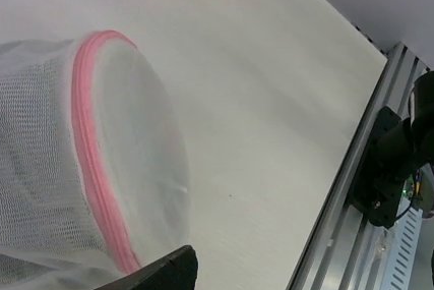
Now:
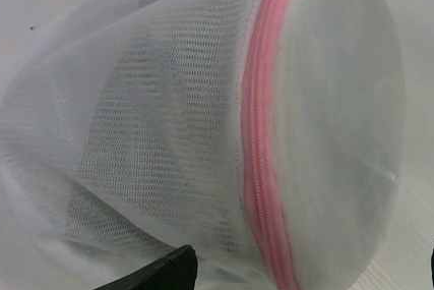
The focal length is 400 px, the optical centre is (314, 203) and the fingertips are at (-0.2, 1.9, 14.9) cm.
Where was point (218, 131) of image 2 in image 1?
[57, 163]
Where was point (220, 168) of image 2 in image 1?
[66, 195]
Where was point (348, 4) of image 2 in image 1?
[129, 71]
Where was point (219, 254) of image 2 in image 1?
[86, 259]
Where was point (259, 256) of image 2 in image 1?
[110, 254]
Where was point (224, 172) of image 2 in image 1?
[70, 197]
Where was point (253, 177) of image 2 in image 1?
[95, 194]
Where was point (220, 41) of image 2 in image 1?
[45, 100]
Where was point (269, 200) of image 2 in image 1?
[112, 213]
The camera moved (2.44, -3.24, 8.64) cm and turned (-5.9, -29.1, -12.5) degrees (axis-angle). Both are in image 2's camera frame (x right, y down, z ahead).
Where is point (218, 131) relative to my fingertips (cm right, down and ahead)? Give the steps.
In image 1: (57, 163)
Lens distortion: small
With the camera's turn undone = (57, 163) rotated by (5.9, 29.1, 12.5) degrees = (301, 103)
Disparity in x = 301 - 218 = 83 px
Pixels from centre = 301 - 314 = -13 px
Depth = (focal length × move right - pixels from centre × move ahead) / disparity = (400 × 2.44 - (-13) × 8.64) / 83 = (976 - (-112.32)) / 83 = 1088.32 / 83 = 13.1 cm
Right of the camera = (x - centre x) × depth / focal length = (218 - 314) × 13.1 / 400 = -3.1 cm
Down from the camera = (y - centre y) × depth / focal length = (131 - 203) × 13.1 / 400 = -2.4 cm
From the fingertips = (right, down, depth) - fingertips = (-3.1, -2.4, 13.1) - (-0.2, 1.9, 14.9) = (-2.9, -4.3, -1.8) cm
Between the fingers? no
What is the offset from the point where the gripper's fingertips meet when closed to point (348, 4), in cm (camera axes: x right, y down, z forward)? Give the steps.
In image 1: (129, 71)
Lens distortion: small, but the parallax is too slight for a reliable depth
Depth ≈ 16.8 cm
Right of the camera = (x - centre x) × depth / focal length = (348 - 314) × 16.8 / 400 = 1.4 cm
Down from the camera = (y - centre y) × depth / focal length = (4 - 203) × 16.8 / 400 = -8.4 cm
From the fingertips = (right, down, depth) - fingertips = (1.4, -8.4, 16.8) - (-0.2, 1.9, 14.9) = (1.6, -10.3, 1.9) cm
Between the fingers? no
